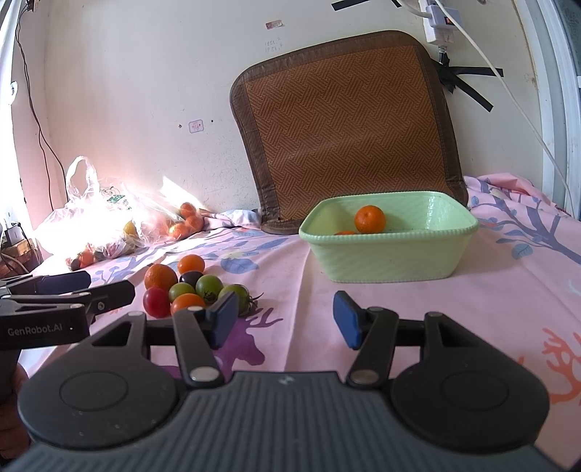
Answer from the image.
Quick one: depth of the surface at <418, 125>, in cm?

40.6 centimetres

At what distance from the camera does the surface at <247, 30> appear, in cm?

41.8 centimetres

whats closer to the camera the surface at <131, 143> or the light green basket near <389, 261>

The light green basket near <389, 261>

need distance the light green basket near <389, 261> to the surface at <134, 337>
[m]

0.206 metres

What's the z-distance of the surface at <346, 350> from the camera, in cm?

16.9 centimetres

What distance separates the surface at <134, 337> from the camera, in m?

0.067 metres

